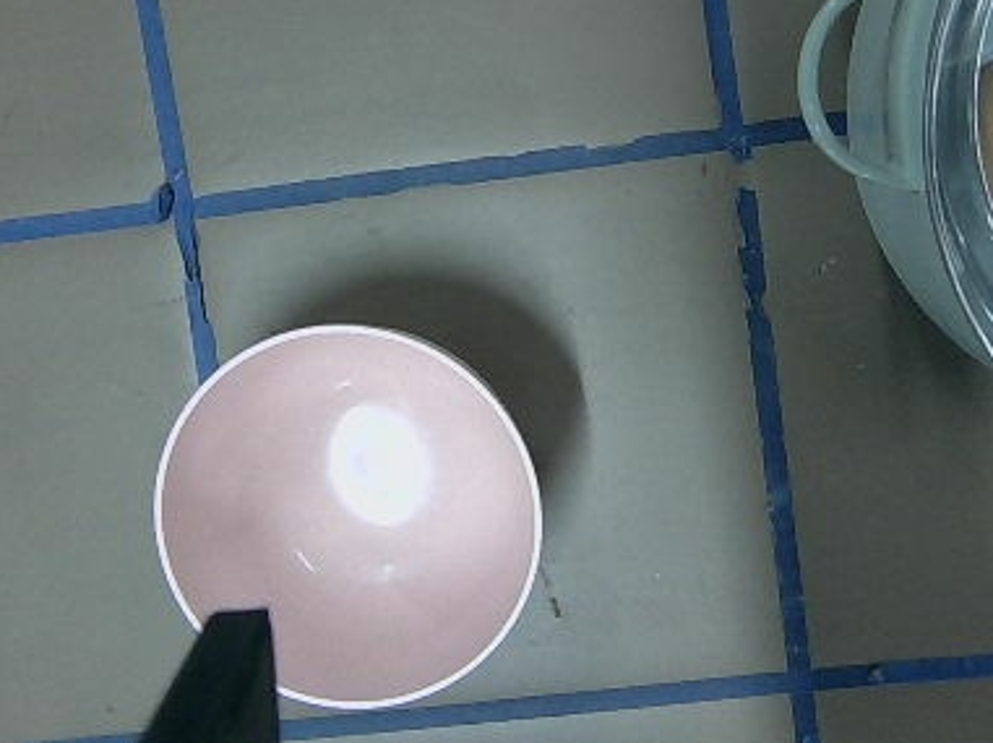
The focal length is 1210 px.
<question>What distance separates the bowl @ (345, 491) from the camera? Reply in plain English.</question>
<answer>It's 52.3 centimetres away.</answer>
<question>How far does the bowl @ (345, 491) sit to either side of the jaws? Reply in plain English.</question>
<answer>10.0 centimetres left, more or less.</answer>
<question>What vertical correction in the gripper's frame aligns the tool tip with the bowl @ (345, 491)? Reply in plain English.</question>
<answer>Move the gripper 10.8 centimetres down.</answer>
